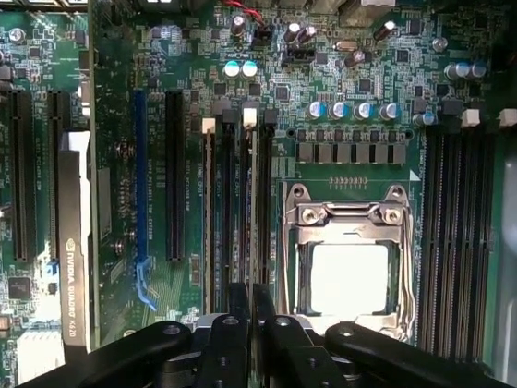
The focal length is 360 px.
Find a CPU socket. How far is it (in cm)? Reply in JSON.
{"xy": [354, 246], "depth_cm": 19.8}
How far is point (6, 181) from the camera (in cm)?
19.5
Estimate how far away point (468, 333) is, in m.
0.208
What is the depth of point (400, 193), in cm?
20.3
